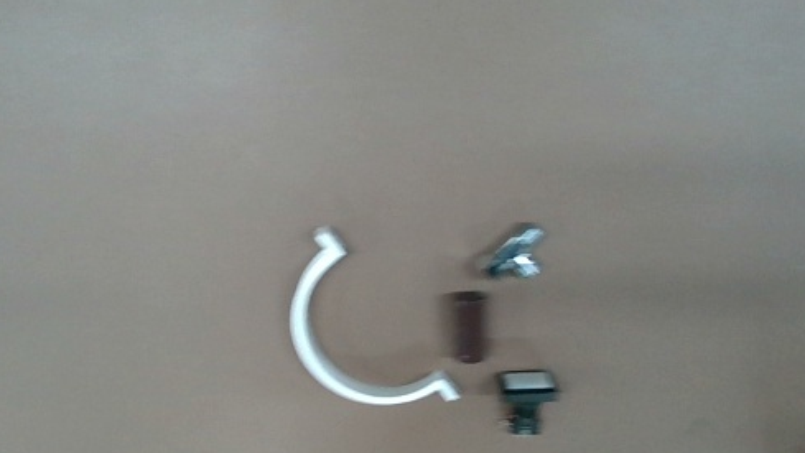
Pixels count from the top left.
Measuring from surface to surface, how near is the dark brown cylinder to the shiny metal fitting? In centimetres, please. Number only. 1.6
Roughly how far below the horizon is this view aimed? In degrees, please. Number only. 78
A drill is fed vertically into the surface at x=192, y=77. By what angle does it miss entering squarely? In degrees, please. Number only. 0
